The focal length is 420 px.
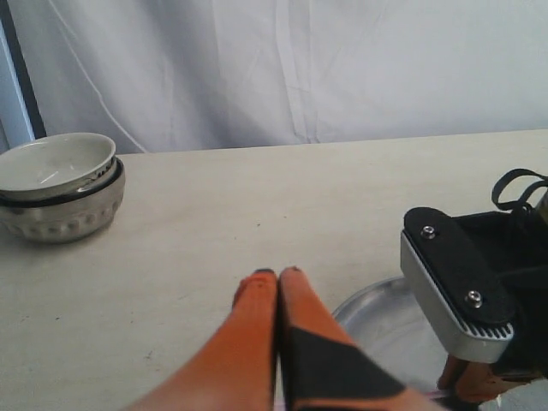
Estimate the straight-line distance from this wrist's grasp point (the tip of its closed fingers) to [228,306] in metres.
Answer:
0.272

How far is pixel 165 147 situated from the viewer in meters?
0.748

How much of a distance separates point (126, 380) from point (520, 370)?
259 millimetres

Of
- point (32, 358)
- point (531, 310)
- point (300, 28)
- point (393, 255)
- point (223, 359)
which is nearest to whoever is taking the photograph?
point (223, 359)

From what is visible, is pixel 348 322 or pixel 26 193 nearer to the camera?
pixel 348 322

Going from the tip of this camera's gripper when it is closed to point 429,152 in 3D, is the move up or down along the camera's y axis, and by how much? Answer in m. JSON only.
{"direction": "up", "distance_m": 0.085}

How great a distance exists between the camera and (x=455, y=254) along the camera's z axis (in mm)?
192

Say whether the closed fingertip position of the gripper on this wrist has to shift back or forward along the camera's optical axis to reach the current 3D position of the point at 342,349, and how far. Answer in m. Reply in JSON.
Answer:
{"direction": "back", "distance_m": 0.044}

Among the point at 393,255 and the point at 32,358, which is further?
the point at 393,255

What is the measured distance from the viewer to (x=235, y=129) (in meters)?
0.744

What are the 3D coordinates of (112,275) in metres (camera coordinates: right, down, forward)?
(-0.156, 0.087, 0.414)

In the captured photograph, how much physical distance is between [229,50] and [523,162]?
48.5 cm

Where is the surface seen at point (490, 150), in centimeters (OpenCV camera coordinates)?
(34.8, -5.8, 68.1)

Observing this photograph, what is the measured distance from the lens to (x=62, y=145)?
0.489m

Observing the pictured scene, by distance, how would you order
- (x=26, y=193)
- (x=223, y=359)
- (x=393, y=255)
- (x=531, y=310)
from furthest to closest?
(x=393, y=255)
(x=26, y=193)
(x=531, y=310)
(x=223, y=359)

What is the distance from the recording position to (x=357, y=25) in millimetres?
684

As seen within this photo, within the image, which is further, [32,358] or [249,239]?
[249,239]

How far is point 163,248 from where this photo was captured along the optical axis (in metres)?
0.452

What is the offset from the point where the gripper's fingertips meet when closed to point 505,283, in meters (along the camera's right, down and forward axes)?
(0.097, 0.009, 0.060)

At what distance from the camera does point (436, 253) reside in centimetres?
19.4

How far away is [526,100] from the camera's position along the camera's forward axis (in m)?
0.777

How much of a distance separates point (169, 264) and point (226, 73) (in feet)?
1.236

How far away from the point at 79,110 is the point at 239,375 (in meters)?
0.725

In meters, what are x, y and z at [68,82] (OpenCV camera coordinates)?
(-0.326, -0.166, 0.680)

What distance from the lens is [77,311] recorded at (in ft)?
1.222

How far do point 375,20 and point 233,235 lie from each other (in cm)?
43.8

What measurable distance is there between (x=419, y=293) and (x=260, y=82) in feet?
1.850
